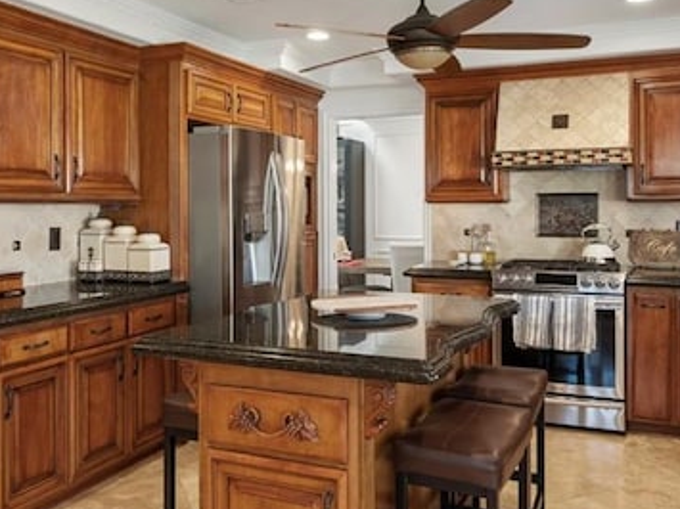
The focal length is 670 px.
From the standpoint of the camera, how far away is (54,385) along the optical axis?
3041 millimetres

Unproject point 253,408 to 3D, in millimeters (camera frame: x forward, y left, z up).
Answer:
(2057, 258, -459)

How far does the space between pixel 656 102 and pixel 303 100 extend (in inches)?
103

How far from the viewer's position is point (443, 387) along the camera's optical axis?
272 centimetres

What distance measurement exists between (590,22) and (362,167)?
462 cm

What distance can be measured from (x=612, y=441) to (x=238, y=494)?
2.74m

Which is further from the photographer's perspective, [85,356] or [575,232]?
[575,232]

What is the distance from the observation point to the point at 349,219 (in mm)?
8472

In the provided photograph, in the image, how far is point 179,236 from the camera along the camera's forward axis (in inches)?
157

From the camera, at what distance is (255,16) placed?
4.01 m

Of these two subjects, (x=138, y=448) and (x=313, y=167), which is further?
(x=313, y=167)

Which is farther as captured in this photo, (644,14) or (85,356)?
(644,14)

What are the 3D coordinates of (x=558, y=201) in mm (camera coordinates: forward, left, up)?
(4875, -1592, 388)

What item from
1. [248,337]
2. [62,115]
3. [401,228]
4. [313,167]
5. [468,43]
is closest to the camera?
[248,337]

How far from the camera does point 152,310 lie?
3634mm

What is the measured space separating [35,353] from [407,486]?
1752 mm

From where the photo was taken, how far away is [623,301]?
4056mm

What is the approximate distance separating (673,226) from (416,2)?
2.40m

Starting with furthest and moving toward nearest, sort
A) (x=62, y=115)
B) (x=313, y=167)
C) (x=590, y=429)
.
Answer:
(x=313, y=167)
(x=590, y=429)
(x=62, y=115)

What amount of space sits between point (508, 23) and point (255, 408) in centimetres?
303

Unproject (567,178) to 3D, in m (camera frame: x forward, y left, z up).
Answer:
(4.84, -1.65, 0.55)

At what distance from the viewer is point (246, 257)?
13.7 ft

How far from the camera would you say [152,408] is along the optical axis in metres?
3.71
